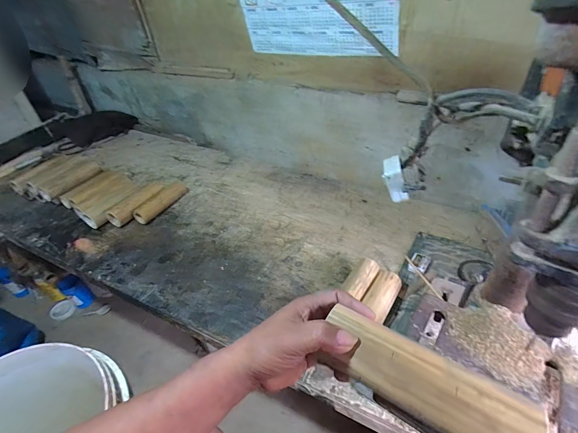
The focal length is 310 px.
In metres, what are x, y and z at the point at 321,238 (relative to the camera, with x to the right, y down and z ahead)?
(0.089, 0.060, 0.843)

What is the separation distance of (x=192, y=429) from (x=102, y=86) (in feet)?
5.496

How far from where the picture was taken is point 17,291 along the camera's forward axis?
140.5 cm

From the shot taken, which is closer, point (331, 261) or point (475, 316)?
point (475, 316)

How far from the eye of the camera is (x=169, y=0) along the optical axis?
1084mm

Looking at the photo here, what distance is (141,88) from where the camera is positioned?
1.363 m

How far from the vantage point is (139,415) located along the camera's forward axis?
0.290 metres

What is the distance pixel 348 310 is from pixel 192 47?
3.877 ft

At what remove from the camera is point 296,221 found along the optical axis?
2.945 ft

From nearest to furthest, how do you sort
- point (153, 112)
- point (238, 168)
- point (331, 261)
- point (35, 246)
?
point (331, 261) → point (35, 246) → point (238, 168) → point (153, 112)

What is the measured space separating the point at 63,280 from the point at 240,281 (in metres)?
0.999

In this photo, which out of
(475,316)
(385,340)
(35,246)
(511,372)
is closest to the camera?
(385,340)

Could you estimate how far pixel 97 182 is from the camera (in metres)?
0.998

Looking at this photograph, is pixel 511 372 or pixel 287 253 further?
pixel 287 253

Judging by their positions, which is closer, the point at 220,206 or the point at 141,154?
the point at 220,206

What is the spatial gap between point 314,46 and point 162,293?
2.549 ft

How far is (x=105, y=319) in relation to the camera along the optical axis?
1354 mm

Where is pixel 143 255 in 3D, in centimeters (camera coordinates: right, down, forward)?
(-37.9, 10.2, 81.0)

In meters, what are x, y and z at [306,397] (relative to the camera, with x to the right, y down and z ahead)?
(0.061, 0.632, 1.081)

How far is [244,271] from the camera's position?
75.8 cm

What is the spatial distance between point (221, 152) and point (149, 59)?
0.457m

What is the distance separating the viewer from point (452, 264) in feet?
2.447

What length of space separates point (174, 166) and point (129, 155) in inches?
8.76
